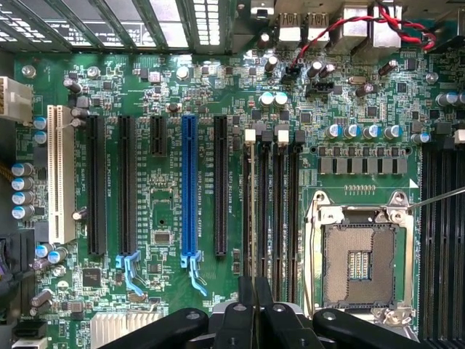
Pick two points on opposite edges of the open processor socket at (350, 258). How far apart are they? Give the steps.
Actual size ≈ 7.7 cm
Edges: (304, 258), (412, 258)
Size in the image = 412 - 304 = 108 px
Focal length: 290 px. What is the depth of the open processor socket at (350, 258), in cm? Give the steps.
Depth = focal length · actual size / size in the image = 290 · 7.7 / 108 = 20.7 cm
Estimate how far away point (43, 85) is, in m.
0.189
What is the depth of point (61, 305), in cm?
19.3
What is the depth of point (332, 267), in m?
0.198
